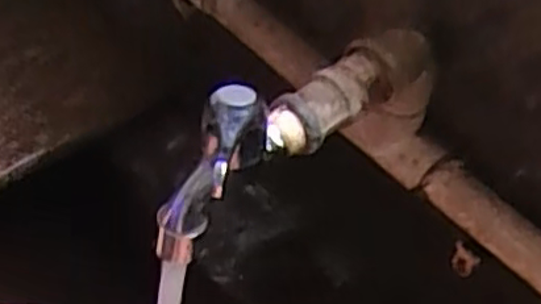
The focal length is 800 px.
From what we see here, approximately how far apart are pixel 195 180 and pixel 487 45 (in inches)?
6.60

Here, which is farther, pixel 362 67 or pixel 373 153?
pixel 373 153

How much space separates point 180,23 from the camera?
0.686 m

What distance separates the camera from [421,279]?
615 mm

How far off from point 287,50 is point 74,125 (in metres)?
0.258

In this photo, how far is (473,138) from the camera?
1.447 ft

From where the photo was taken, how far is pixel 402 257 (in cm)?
61.5

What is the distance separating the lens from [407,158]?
44.6 centimetres

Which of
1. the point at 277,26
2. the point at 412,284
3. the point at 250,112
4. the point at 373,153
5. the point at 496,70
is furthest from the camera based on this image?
the point at 412,284

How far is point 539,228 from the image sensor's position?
42.8cm

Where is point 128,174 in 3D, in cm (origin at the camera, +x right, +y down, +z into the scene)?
(-12.3, 1.9, 68.2)

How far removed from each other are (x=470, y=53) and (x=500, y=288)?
0.827ft

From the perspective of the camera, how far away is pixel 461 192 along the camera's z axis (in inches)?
16.98

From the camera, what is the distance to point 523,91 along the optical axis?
40.6 centimetres

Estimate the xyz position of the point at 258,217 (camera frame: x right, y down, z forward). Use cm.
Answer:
(-1.0, 5.4, 65.0)

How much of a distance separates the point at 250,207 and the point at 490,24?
301 millimetres

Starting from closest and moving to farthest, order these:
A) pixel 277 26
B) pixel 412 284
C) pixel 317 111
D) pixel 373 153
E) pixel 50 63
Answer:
pixel 317 111 < pixel 373 153 < pixel 277 26 < pixel 412 284 < pixel 50 63

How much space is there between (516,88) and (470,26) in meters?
0.039

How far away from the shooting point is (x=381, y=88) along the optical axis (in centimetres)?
38.5

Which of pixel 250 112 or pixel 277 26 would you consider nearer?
pixel 250 112

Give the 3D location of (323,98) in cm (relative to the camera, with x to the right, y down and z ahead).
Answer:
(2.4, -2.5, 37.2)

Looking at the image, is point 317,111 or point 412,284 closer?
point 317,111

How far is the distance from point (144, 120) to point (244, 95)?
373 millimetres
